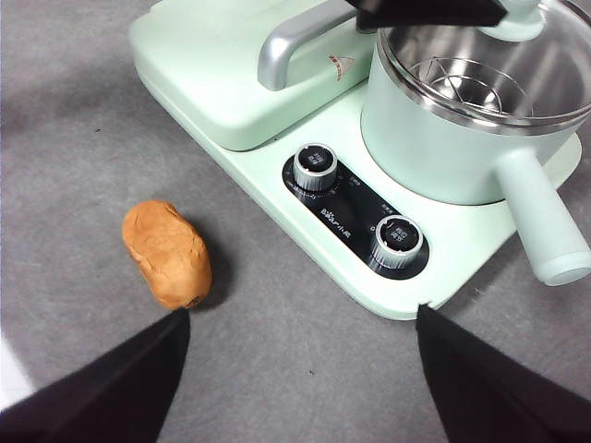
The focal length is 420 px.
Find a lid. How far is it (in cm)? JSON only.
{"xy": [476, 59], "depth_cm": 33.5}
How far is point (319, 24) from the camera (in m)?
0.318
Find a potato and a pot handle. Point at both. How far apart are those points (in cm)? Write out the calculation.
Potato: pixel (167, 248), depth ≈ 30.5 cm
Pot handle: pixel (555, 245), depth ≈ 23.5 cm
Difference across the image ≈ 24.1 cm
Depth difference = 30.5 − 23.5 = 7.0 cm
Total distance = √(difference across the image² + depth difference²) = √(24.1² + 7.0²) = 25.1 cm
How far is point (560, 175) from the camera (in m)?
0.343
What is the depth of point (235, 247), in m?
0.358
